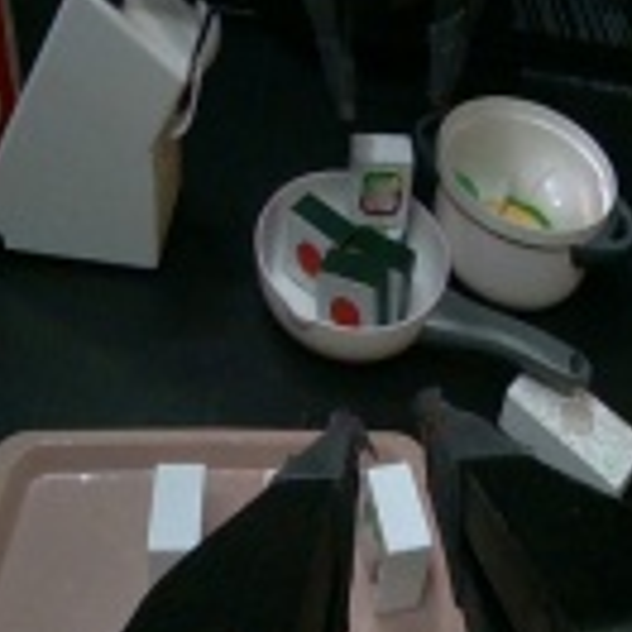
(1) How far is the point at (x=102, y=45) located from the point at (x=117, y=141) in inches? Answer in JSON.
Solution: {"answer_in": 1.7}
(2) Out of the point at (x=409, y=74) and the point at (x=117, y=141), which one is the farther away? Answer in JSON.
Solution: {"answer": "point at (x=409, y=74)"}
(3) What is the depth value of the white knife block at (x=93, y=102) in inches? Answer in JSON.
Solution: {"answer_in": 17.3}
